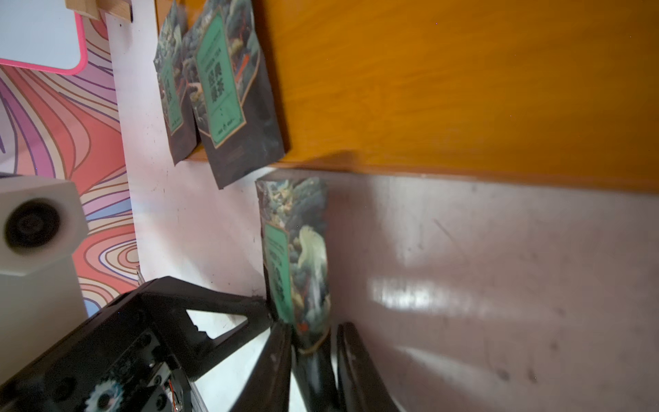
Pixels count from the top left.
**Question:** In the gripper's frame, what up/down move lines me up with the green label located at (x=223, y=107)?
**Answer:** Up by 7.7 centimetres.

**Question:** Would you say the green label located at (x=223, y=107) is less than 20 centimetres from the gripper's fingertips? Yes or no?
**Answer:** Yes.

